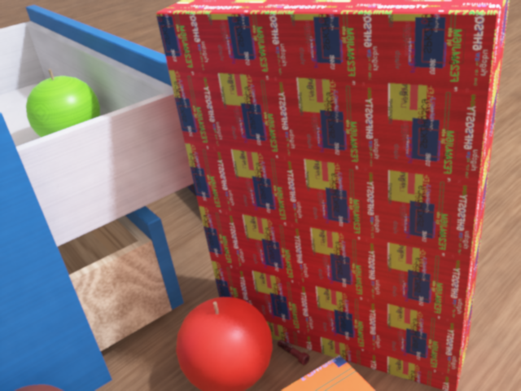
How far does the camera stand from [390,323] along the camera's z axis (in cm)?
38.1

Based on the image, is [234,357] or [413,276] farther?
[234,357]

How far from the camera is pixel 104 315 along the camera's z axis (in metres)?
0.439

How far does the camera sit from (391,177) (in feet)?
1.039

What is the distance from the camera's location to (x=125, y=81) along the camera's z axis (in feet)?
1.544

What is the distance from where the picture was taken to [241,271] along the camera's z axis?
42.7 cm

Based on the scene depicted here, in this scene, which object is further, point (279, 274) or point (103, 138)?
point (279, 274)

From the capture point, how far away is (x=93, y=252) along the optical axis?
566 mm

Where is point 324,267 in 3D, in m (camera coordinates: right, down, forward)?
(0.046, 0.051, 0.382)

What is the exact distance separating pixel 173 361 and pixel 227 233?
4.95 inches

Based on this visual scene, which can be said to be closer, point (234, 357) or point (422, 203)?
point (422, 203)

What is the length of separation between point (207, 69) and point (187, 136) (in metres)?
0.057

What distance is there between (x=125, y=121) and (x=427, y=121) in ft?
0.696

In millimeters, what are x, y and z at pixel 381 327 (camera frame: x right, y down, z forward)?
(88, 96, 388)

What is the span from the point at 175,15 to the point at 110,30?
1.225 metres

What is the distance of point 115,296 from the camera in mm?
438

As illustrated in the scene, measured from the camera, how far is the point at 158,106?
398mm
